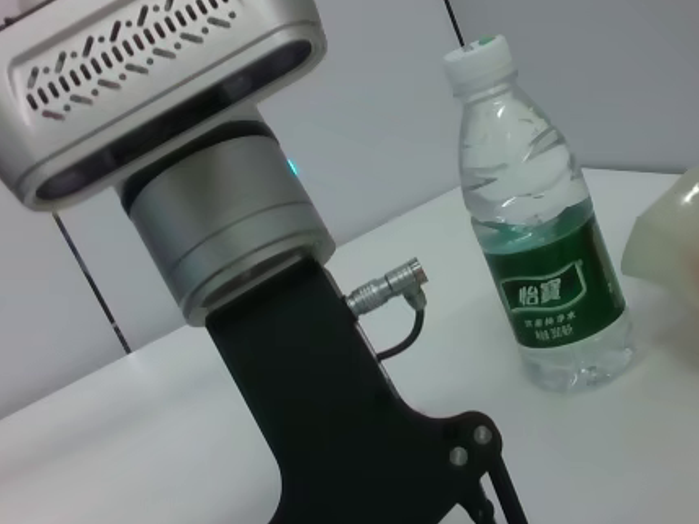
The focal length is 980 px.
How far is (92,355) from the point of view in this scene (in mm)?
879

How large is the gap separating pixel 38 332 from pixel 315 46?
65.9 centimetres

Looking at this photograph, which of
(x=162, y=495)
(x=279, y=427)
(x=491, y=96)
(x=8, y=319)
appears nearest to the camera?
(x=279, y=427)

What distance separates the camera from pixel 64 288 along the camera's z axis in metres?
0.86

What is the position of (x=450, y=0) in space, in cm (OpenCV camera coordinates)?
(9.5, -24.7, 93.1)

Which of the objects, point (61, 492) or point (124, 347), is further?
point (124, 347)

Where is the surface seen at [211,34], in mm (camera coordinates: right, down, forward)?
(-34, -57, 251)

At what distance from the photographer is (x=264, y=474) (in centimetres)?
55.0

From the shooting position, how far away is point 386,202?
0.95 meters

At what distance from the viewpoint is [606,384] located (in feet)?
1.60

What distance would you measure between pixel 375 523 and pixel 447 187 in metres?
0.71

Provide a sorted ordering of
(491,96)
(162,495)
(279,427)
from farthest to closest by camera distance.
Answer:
(162,495) > (491,96) > (279,427)

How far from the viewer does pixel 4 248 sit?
0.84m

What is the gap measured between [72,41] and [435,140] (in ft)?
2.37

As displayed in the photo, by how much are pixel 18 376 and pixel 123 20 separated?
666mm

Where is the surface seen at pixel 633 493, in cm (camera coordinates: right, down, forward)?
(11.6, 9.5, 39.8)

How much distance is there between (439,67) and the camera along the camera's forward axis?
944 millimetres

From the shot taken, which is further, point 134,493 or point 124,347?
point 124,347

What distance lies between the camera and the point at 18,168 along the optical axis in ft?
0.83

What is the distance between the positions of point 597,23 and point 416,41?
0.22 m

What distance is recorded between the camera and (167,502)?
22.38 inches

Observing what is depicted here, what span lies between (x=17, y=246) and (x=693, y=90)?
550 millimetres

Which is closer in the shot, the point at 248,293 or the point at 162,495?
the point at 248,293
